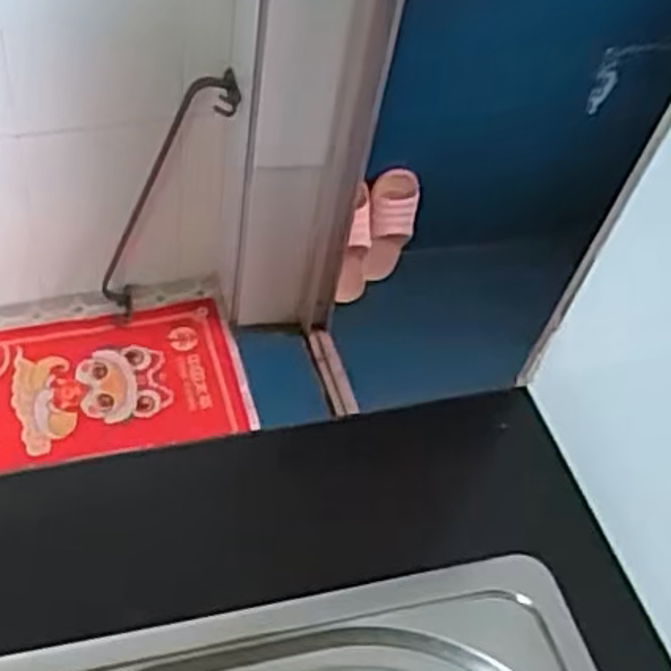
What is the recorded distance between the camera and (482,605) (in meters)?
0.551

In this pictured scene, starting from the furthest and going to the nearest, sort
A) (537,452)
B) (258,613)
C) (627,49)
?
(627,49) > (537,452) > (258,613)

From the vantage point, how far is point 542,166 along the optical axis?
1.933 meters

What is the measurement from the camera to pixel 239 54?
1337 mm

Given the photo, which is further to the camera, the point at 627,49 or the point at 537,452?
the point at 627,49

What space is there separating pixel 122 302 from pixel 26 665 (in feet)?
3.917

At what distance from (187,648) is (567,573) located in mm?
231

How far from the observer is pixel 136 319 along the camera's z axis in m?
1.608

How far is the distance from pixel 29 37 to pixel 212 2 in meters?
0.261

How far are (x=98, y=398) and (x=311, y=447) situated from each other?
3.183 ft

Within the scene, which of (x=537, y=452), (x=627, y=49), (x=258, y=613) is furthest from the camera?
(x=627, y=49)

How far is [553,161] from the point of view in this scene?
192.1 cm

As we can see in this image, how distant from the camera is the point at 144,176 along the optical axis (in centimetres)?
146.7

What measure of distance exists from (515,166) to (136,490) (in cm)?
153.2

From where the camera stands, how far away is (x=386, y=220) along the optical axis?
5.478ft

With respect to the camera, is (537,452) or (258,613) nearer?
(258,613)

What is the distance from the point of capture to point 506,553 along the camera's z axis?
0.570 meters

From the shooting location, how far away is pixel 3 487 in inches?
21.45

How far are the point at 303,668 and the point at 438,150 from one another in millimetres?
1582

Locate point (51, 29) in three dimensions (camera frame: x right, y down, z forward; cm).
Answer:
(-39.3, -42.3, 123.9)

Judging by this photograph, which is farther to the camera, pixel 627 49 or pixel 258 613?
pixel 627 49

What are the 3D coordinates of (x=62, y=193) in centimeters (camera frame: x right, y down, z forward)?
(-44.5, -23.2, 145.6)

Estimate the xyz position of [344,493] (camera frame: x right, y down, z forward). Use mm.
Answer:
(5, 99, 577)
